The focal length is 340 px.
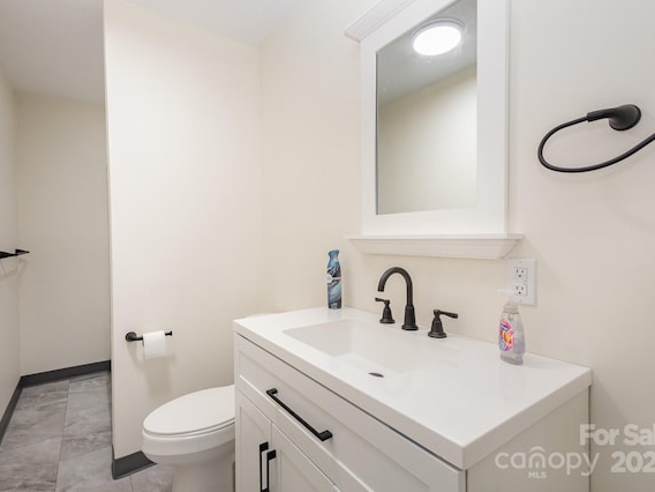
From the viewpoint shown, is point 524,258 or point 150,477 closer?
point 524,258

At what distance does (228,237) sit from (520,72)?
174 cm

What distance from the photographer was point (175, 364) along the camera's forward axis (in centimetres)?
197

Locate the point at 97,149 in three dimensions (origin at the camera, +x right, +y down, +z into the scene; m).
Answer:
(-2.14, -0.89, 3.15)

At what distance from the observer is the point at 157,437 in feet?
4.55

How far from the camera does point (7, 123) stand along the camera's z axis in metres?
2.54

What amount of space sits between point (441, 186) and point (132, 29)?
6.08ft

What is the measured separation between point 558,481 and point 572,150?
2.53 feet

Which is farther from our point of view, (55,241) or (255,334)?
(55,241)

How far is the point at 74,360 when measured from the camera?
3086 millimetres

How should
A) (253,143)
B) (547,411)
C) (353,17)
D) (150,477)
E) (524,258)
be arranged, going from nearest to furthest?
(547,411)
(524,258)
(353,17)
(150,477)
(253,143)

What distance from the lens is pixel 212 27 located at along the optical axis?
2049 millimetres

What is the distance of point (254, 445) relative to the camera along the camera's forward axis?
118 cm

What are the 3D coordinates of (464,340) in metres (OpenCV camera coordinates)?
(0.43, 0.30, 1.06)

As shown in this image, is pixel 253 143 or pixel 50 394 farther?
pixel 50 394

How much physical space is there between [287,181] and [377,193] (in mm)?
775

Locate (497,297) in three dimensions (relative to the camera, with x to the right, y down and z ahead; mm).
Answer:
(507, 153, 1002)

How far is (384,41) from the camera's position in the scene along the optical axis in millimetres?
1305

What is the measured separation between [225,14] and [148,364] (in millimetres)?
2025

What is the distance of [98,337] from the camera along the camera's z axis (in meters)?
3.17

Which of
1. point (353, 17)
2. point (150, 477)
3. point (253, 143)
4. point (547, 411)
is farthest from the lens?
point (253, 143)

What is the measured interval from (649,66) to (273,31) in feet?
6.40

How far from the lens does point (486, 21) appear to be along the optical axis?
0.99 metres
